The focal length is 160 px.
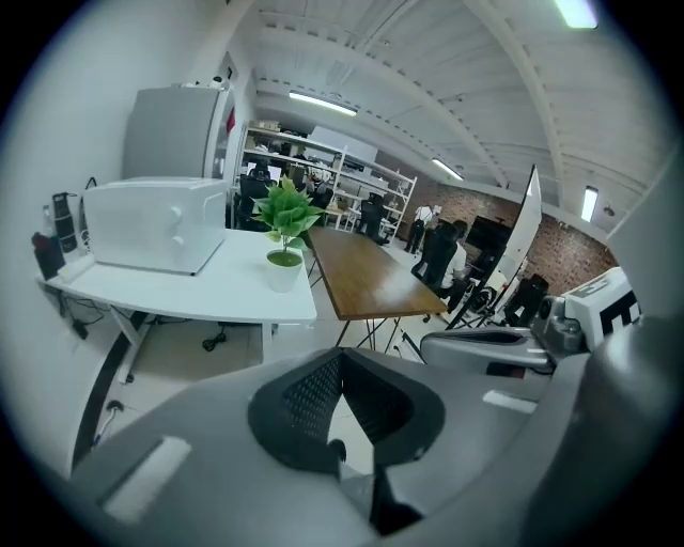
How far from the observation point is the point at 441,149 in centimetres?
308.3

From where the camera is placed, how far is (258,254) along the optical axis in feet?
1.932

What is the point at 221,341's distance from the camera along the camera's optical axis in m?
0.938

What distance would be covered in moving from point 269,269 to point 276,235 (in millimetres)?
94

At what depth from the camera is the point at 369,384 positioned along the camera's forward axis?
3.08 inches

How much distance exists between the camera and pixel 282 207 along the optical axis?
364 mm

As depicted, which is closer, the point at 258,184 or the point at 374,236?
the point at 258,184

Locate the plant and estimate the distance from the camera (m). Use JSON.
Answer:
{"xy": [285, 230], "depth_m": 0.399}

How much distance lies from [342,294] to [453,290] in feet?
5.591

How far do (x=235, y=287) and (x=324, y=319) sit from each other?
1.111 m

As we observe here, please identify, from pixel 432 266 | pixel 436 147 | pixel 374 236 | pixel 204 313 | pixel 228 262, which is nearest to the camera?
pixel 204 313

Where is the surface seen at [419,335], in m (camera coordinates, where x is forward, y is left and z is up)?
(1.572, -0.826, -0.697)

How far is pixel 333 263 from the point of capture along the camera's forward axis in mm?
767

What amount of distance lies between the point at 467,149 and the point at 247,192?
4.372 m

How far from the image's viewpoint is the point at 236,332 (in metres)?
1.048

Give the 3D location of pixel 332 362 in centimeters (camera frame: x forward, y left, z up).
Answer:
(9.1, 0.6, -5.6)

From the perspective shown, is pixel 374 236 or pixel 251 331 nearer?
pixel 251 331

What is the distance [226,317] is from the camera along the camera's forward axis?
0.320 metres
